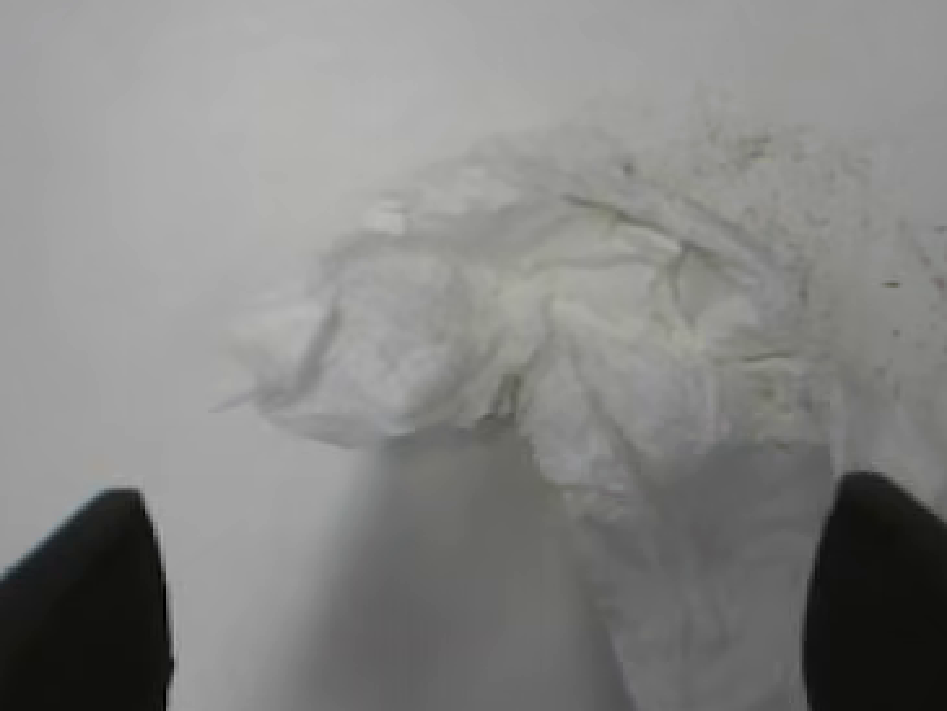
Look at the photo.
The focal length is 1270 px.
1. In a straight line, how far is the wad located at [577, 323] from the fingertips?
5.6 centimeters
